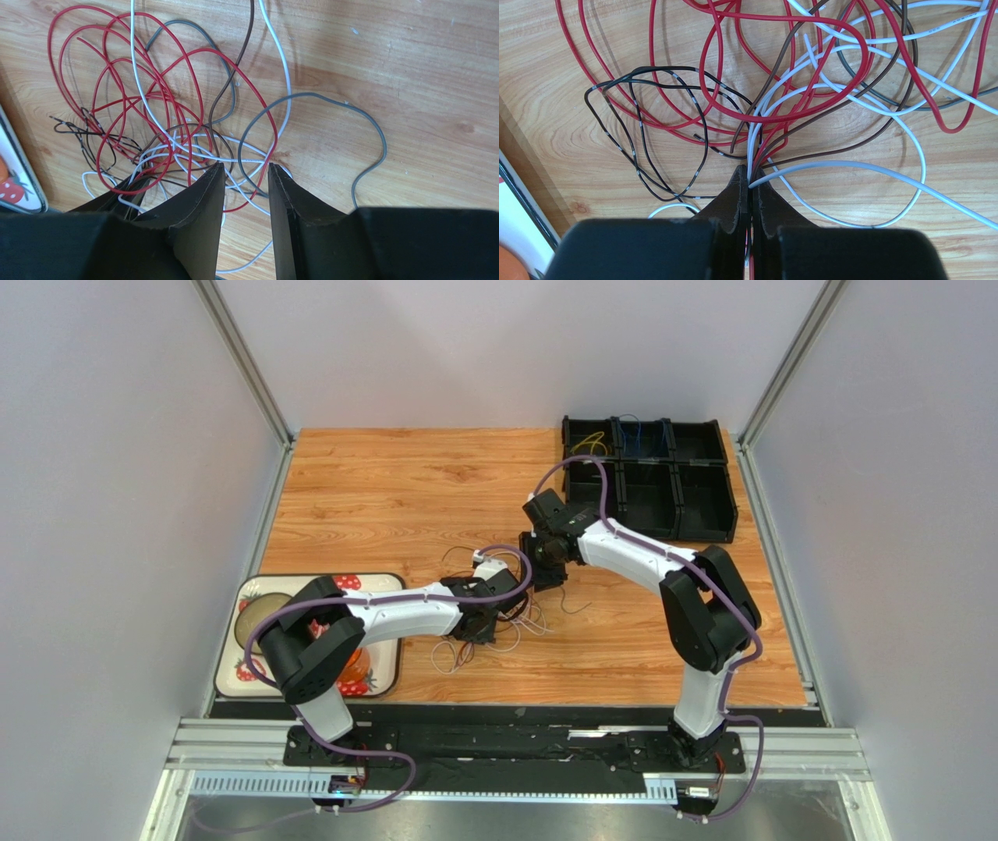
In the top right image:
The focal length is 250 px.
Question: From this vantage point, how far off is point x=524, y=20? Give it in mm. A rough figure will do. Reply in plain English.
Answer: 128 millimetres or so.

Question: Which is farther from the spot the photo was taken from, point x=755, y=82 or point x=815, y=110? Reply in plain English.
Answer: That's point x=755, y=82.

Question: Who's farther from the camera here, point x=695, y=161 or point x=523, y=216? Reply in plain English.
Answer: That's point x=523, y=216.

